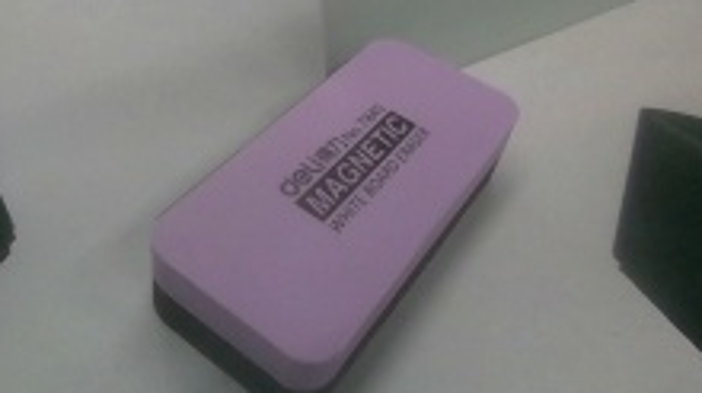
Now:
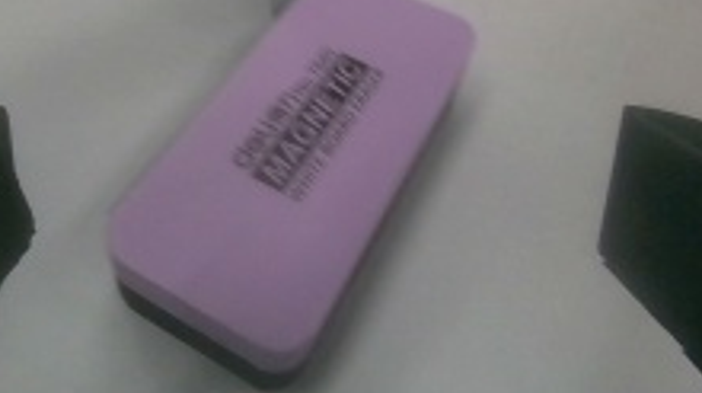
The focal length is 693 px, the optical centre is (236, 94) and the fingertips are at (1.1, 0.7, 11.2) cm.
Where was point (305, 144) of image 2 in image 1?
[349, 183]
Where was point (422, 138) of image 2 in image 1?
[461, 198]
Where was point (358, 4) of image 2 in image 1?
[410, 71]
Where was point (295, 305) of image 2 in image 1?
[326, 322]
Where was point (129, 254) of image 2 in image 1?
[172, 253]
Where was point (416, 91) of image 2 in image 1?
[459, 152]
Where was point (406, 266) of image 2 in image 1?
[436, 321]
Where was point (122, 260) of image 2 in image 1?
[164, 258]
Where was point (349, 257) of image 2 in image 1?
[382, 289]
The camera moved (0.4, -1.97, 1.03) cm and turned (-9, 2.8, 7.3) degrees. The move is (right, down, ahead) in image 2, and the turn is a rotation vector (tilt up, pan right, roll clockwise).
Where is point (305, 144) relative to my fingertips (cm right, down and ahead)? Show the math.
Same point in image 1: (349, 183)
Lens distortion: small
With the camera's turn undone = (349, 183) rotated by (9, -2.8, -7.3) degrees = (317, 61)
Shift in y = 61 − 144 = -83 px
Pixels from centre = 61 − 94 = -33 px
Depth = (focal length × move down − pixels from centre × move ahead) / shift = (693 × (-1.97) − (-33) × 1.03) / (-83) = (-1365.21 − (-33.99)) / (-83) = -1331.22 / (-83) = 16.0 cm
Right of the camera = (x − centre x) × depth / focal length = (305 − 236) × 16.0 / 693 = 1.6 cm
Down from the camera = (y − centre y) × depth / focal length = (144 − 94) × 16.0 / 693 = 1.2 cm
Offset = (right, down, depth) − fingertips = (1.6, 1.2, 16.0) − (1.1, 0.7, 11.2) = (0.5, 0.5, 4.8) cm
Between the fingers? no
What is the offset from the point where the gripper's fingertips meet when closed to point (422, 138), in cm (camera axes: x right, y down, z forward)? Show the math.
Same point in image 1: (461, 198)
Lens distortion: small
With the camera's turn undone = (461, 198) rotated by (9, -2.8, -7.3) degrees = (427, 61)
Shift in y = 61 − 138 = -77 px
Pixels from centre = 61 − 94 = -33 px
Depth = (focal length × move down − pixels from centre × move ahead) / shift = (693 × (-1.97) − (-33) × 1.03) / (-77) = (-1365.21 − (-33.99)) / (-77) = -1331.22 / (-77) = 17.3 cm
Right of the camera = (x − centre x) × depth / focal length = (422 − 236) × 17.3 / 693 = 4.6 cm
Down from the camera = (y − centre y) × depth / focal length = (138 − 94) × 17.3 / 693 = 1.1 cm
Offset = (right, down, depth) − fingertips = (4.6, 1.1, 17.3) − (1.1, 0.7, 11.2) = (3.5, 0.4, 6.1) cm
Between the fingers? no
